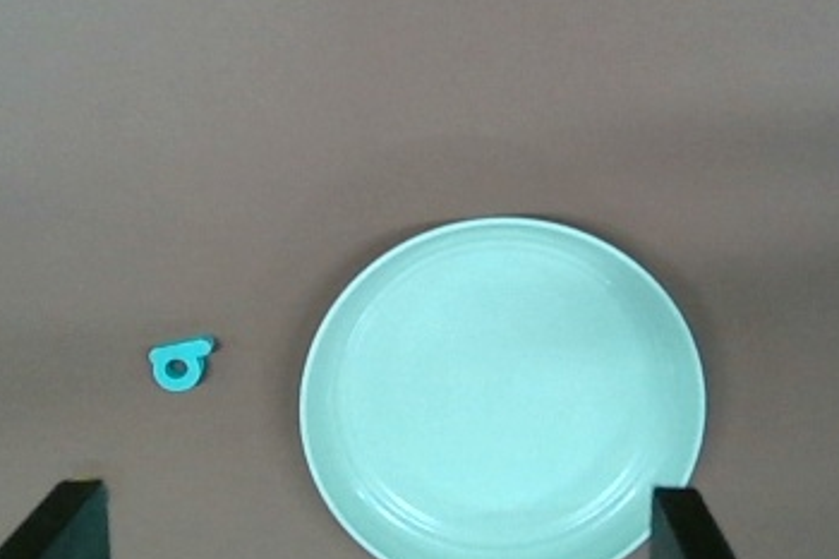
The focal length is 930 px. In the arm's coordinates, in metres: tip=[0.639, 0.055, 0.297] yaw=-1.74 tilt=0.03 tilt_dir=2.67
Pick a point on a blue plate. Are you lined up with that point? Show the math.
Blue plate: pixel (504, 387)
Spot straight below the gripper: (426, 203)
Error right in the image ≈ 0.039 m
Error up in the image ≈ -0.096 m
Image right, in the arm's axes = (cos(yaw), sin(yaw)) = (cos(-1.74), sin(-1.74)) = (-0.168, -0.986)
Image up, in the arm's axes = (-sin(yaw), cos(yaw)) = (0.986, -0.168)
Move = error right · image right + error up · image up = 0.039 · (-0.168, -0.986) + (-0.096) · (0.986, -0.168) = (-0.101, -0.022) m
New position = tip + move = (0.639, 0.055) + (-0.101, -0.022) = (0.538, 0.033) m
Length of the move = √((-0.101)² + (-0.022)²) = 0.103 m
Lined up (within 0.02 m)? 0.103 ≥ 0.02, so no
